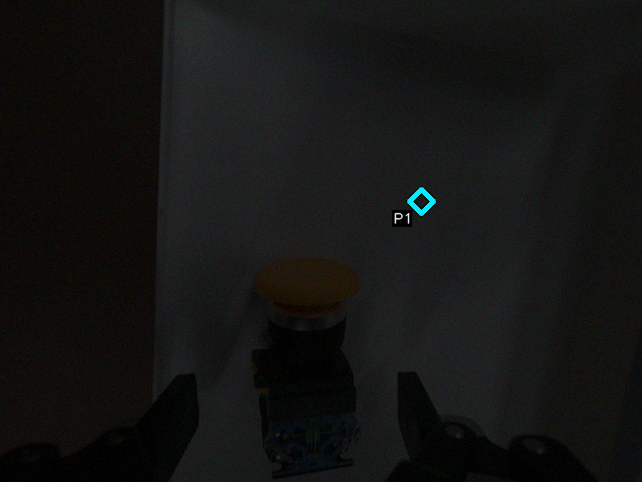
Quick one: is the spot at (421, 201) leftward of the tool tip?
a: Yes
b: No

b

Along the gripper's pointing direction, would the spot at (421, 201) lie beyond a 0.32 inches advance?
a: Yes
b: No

a

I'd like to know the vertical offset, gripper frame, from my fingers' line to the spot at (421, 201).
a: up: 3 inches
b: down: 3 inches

a

